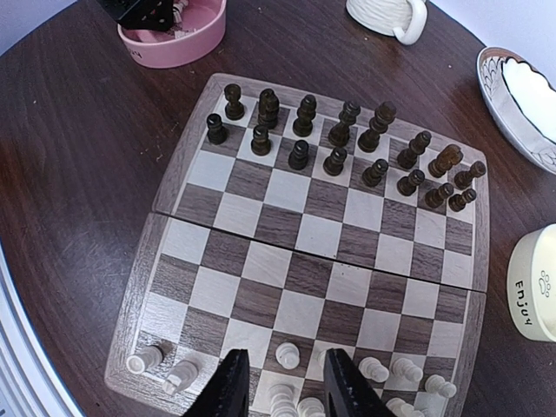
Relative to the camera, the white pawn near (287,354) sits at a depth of 17.5 cm.
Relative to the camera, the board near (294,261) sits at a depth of 20.7 cm.
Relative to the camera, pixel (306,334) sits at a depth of 19.2 cm.
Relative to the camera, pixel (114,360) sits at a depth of 17.3 cm.
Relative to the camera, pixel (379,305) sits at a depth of 20.1 cm.
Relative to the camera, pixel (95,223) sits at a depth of 22.8 cm.
